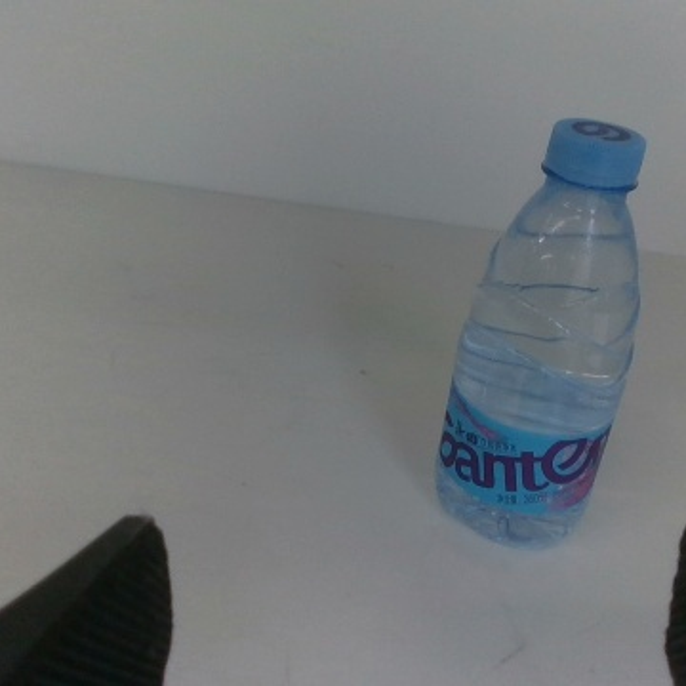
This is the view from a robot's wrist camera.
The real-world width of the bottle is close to 5.9 centimeters.
